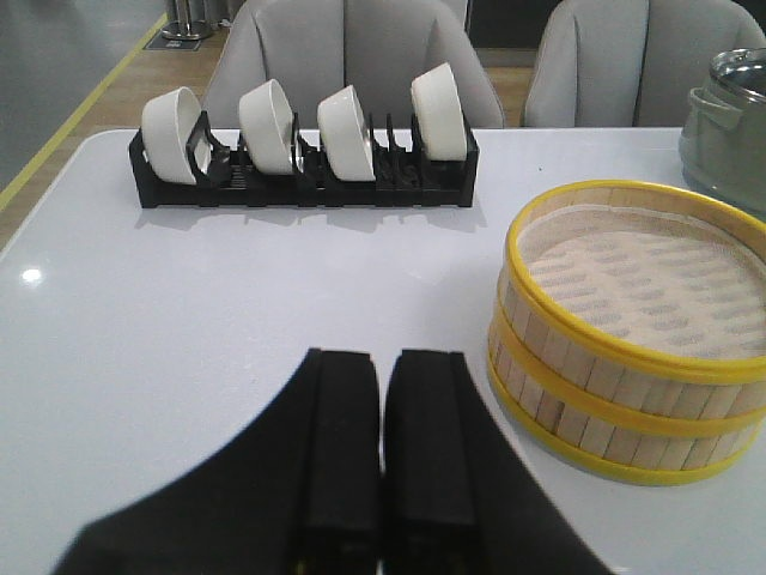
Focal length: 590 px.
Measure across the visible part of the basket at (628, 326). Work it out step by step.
Actual size: about 24.9 cm
Edge pixels: (627, 181), (627, 480)
Size in the image = 480 - 181 = 299 px
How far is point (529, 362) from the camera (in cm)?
43.5
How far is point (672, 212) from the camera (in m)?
0.519
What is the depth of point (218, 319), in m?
0.559
